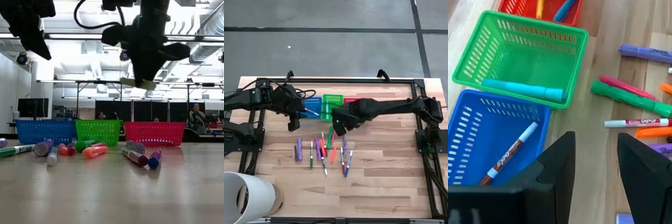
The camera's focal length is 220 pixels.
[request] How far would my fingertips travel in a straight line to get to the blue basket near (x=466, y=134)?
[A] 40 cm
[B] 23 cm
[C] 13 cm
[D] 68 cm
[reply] B
